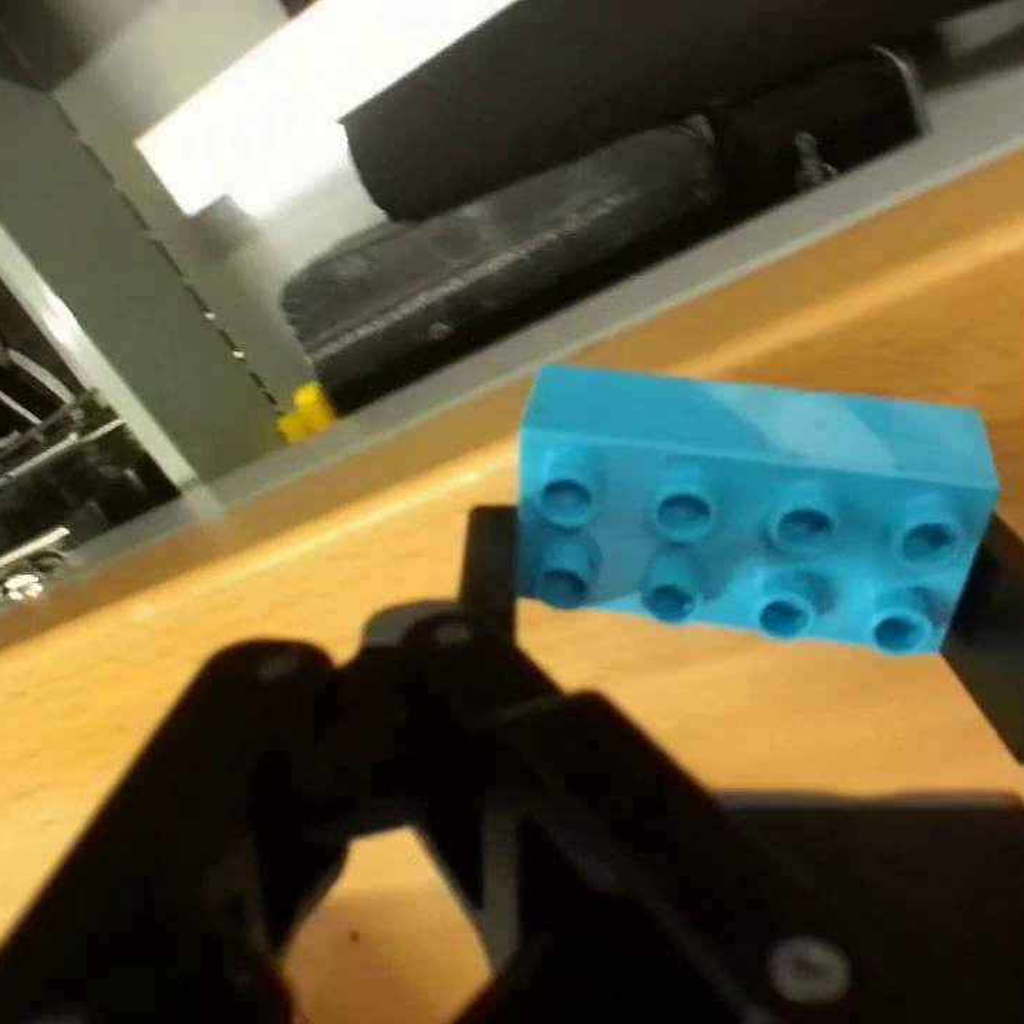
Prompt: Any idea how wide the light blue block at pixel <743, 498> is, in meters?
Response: 0.035 m.

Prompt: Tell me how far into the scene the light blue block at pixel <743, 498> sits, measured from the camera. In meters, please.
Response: 0.141 m.

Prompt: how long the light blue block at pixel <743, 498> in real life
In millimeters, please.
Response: 62 mm.

